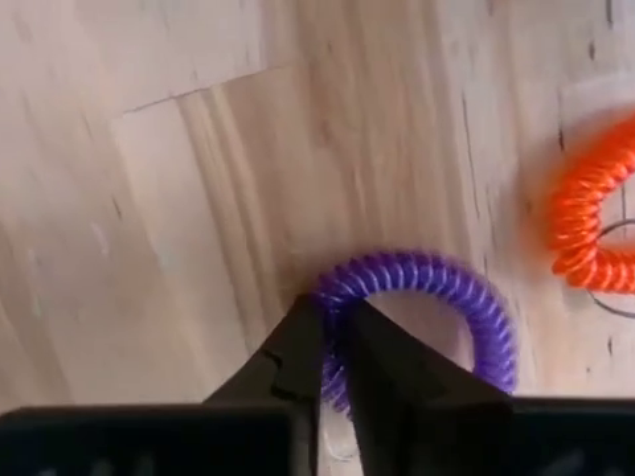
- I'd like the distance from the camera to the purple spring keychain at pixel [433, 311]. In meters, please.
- About 0.112 m.
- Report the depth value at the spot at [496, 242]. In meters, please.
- About 0.110 m.
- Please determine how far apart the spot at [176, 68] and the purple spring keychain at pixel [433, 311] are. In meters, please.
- About 0.086 m.
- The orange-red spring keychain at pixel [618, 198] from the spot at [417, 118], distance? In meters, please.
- About 0.051 m.
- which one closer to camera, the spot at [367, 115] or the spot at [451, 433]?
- The spot at [451, 433].
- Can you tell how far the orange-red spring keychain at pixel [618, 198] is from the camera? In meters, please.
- About 0.105 m.
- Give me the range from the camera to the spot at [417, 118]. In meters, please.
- About 0.104 m.
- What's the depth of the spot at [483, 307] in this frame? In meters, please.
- About 0.108 m.
